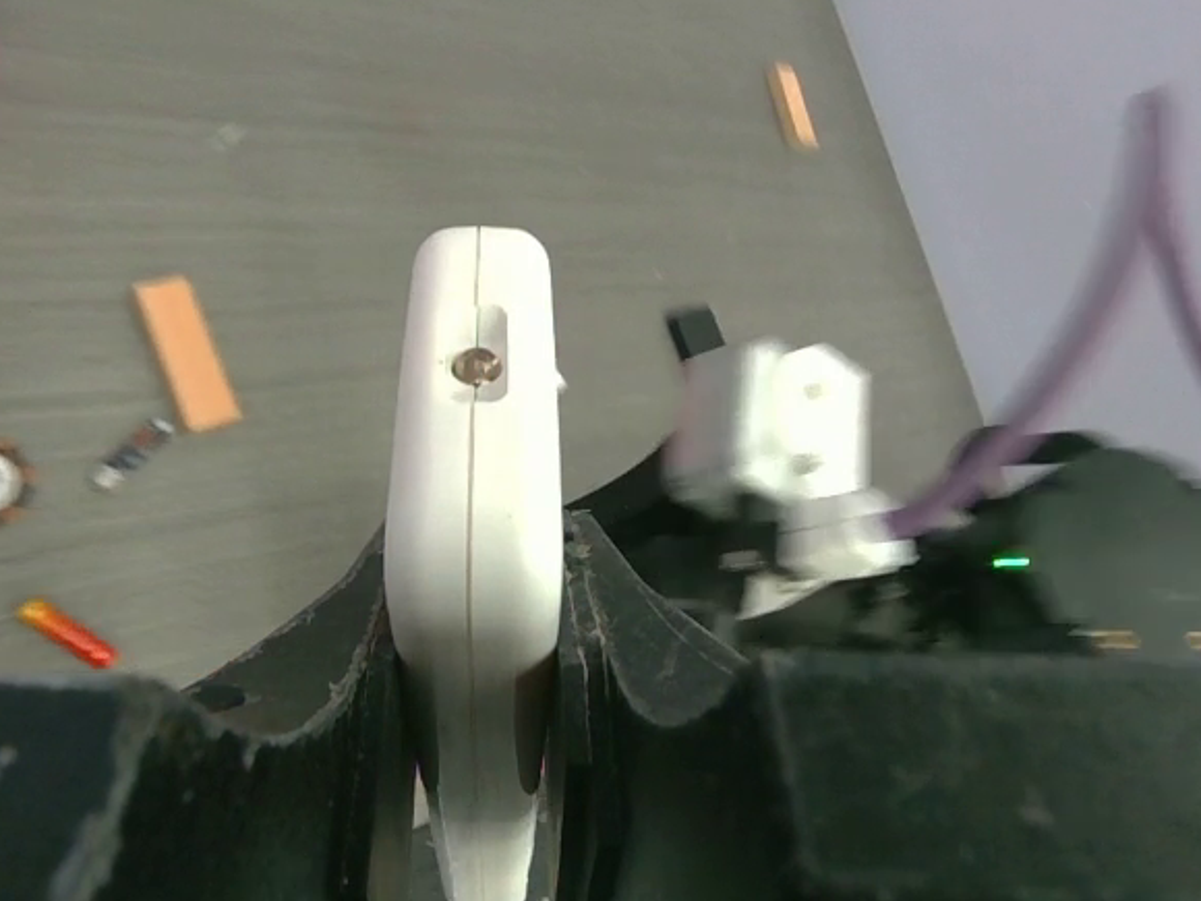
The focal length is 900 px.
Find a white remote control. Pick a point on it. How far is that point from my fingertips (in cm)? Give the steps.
Where the fingertips would meet: at (492, 521), depth ≈ 14.9 cm
White remote control: at (473, 450), depth ≈ 8.8 cm
Ahead = object depth − fingertip depth = 8.8 − 14.9 = -6.1 cm
Right of the fingertips ≈ -0.1 cm
Down from the fingertips ≈ -1.4 cm
Distance = √(ahead² + right² + down²) = √((-6.1)² + (-0.1)² + (-1.4)²) = 6.3 cm
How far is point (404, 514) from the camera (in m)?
0.088
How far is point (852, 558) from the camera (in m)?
0.223
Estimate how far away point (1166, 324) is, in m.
0.740
